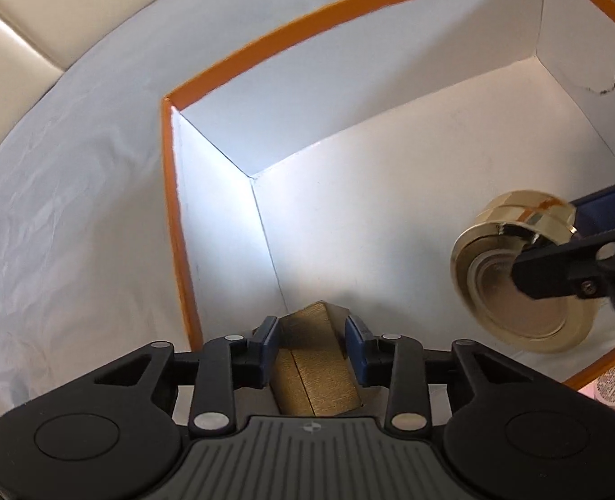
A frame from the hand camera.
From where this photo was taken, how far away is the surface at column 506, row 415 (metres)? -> 0.055
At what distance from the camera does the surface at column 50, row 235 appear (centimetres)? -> 39.5
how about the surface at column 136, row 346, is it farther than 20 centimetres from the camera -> yes
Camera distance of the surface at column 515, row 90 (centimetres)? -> 21.8
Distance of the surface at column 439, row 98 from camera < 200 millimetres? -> no
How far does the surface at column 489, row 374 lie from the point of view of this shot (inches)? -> 3.1
